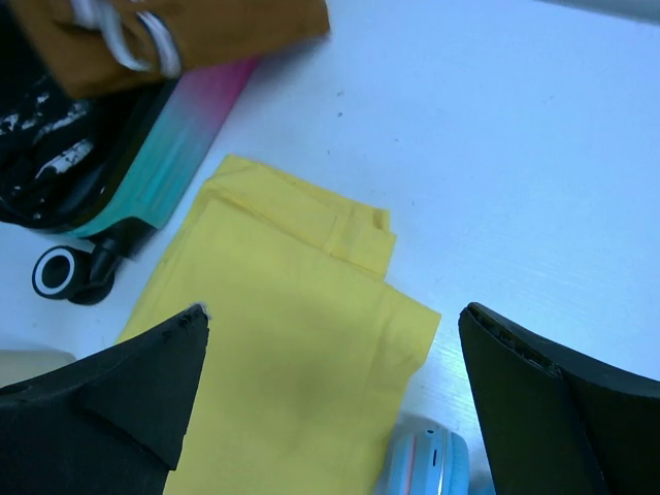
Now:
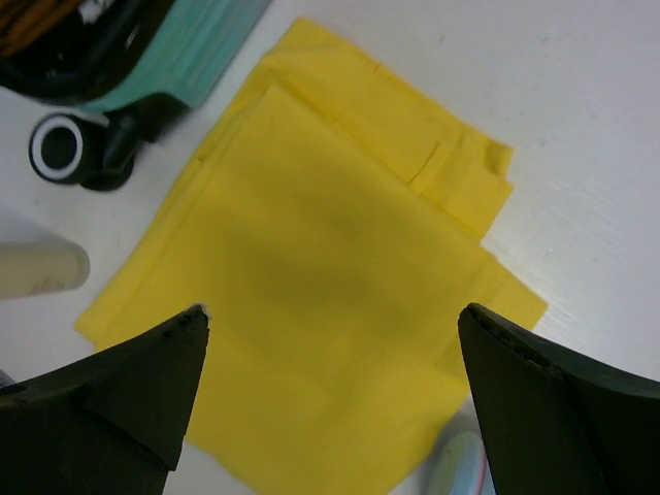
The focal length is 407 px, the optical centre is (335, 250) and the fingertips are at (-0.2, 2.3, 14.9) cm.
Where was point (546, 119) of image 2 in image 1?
[409, 188]
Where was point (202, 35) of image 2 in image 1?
[159, 175]
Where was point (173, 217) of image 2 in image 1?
[146, 307]
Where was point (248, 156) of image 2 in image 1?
[198, 250]
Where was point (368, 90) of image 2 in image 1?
[281, 191]
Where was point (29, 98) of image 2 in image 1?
[30, 230]
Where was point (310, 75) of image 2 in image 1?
[238, 188]
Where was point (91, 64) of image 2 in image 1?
[77, 201]
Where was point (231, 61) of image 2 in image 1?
[184, 192]
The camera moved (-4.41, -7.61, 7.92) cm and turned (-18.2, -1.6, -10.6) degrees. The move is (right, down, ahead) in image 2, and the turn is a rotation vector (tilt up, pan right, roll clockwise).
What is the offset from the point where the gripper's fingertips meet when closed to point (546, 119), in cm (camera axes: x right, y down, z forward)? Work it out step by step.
In image 1: (409, 188)
Lens distortion: small
Corrected for the turn = (409, 188) rotated by (18.2, 1.6, 10.6) degrees = (453, 62)
Shift in x = 453 - 546 = -93 px
Pixels from centre = 453 - 335 = 118 px
Depth = (focal length * move right - pixels from centre * move ahead) / shift = (407 * (-4.41) - 118 * 7.92) / (-93) = (-1794.87 - 934.56) / (-93) = -2729.43 / (-93) = 29.3 cm
Right of the camera ~ 15.4 cm
Down from the camera ~ -9.5 cm
From the fingertips = (right, down, depth) - fingertips = (15.4, -9.5, 29.3) - (-0.2, 2.3, 14.9) = (15.6, -11.8, 14.4) cm
Between the fingers? no
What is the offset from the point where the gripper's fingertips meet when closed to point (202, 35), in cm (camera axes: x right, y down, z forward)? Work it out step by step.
In image 1: (159, 175)
Lens distortion: small
Corrected for the turn = (159, 175) rotated by (18.2, 1.6, 10.6) degrees = (182, -6)
Shift in y = -6 - 35 = -41 px
Pixels from centre = -6 - 250 = -256 px
Depth = (focal length * move down - pixels from centre * move ahead) / shift = (407 * (-7.61) - (-256) * 7.92) / (-41) = (-3097.27 - (-2027.52)) / (-41) = -1069.75 / (-41) = 26.1 cm
Right of the camera = (x - centre x) * depth / focal length = (202 - 335) * 26.1 / 407 = -8.5 cm
Down from the camera = (y - centre y) * depth / focal length = (35 - 250) * 26.1 / 407 = -13.8 cm
From the fingertips = (right, down, depth) - fingertips = (-8.5, -13.8, 26.1) - (-0.2, 2.3, 14.9) = (-8.3, -16.1, 11.2) cm
Between the fingers? no
